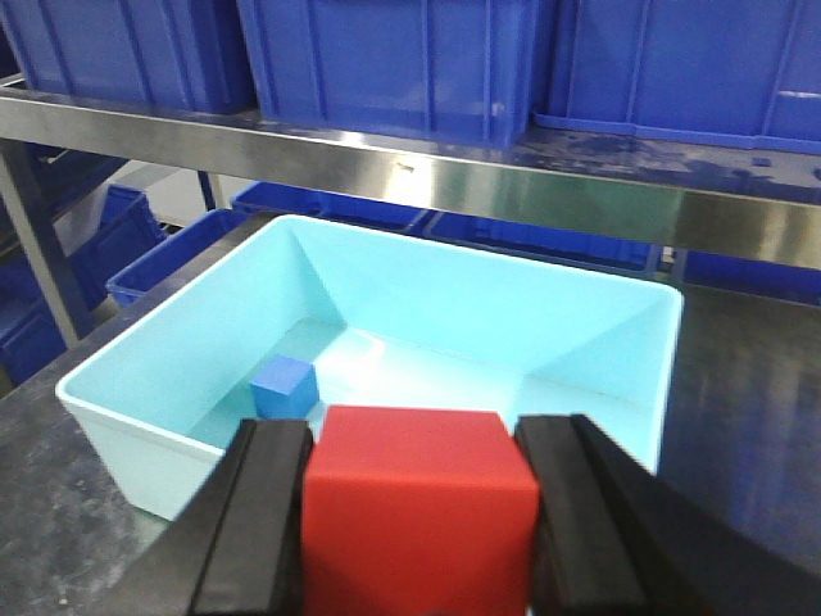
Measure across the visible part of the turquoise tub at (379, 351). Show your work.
Actual size ≈ 36.9 cm
Edge pixels: (57, 385), (678, 321)
Apparent size = √((678 - 57)² + (385 - 321)²) = 624 px
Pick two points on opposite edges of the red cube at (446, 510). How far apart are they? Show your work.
Actual size ≈ 3.4 cm
Edge pixels: (302, 510), (538, 510)
Apparent size = 538 - 302 = 236 px
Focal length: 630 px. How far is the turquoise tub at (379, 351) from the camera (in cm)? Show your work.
Depth = focal length · actual size / apparent size = 630 · 36.9 / 624 = 37.3 cm
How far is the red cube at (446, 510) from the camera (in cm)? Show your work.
Depth = focal length · actual size / apparent size = 630 · 3.4 / 236 = 9.1 cm
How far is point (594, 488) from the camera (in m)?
0.093
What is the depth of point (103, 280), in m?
1.558
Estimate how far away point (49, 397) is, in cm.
50.9
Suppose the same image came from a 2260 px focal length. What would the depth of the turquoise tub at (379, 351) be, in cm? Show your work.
Depth = focal length · actual size / apparent size = 2260 · 36.9 / 624 = 133.6 cm
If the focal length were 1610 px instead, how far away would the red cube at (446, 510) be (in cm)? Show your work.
Depth = focal length · actual size / apparent size = 1610 · 3.4 / 236 = 23.2 cm
